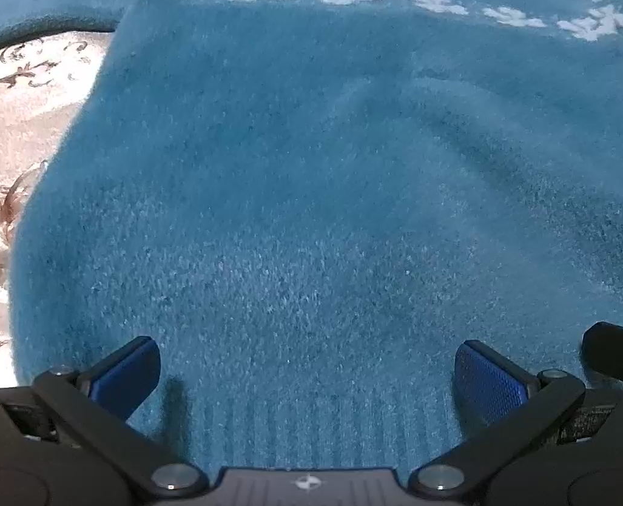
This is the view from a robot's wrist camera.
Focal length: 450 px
1. What's the z-distance of the fuzzy teal sweater at (366, 179) from the camera? Answer in cm. Return JSON.
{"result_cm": 20.4}
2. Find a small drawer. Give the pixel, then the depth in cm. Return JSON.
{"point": null, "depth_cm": null}
